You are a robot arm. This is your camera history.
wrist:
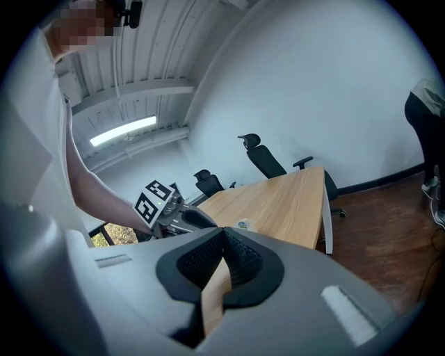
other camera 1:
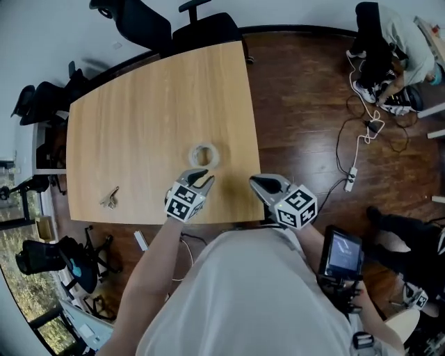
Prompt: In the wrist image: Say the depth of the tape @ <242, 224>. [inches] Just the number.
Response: 12.8

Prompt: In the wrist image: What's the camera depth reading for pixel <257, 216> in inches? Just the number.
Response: 15.4

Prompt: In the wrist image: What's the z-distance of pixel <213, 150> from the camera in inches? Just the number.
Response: 87.9

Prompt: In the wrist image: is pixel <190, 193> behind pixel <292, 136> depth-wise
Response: yes

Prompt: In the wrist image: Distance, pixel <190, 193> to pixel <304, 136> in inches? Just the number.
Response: 116.1

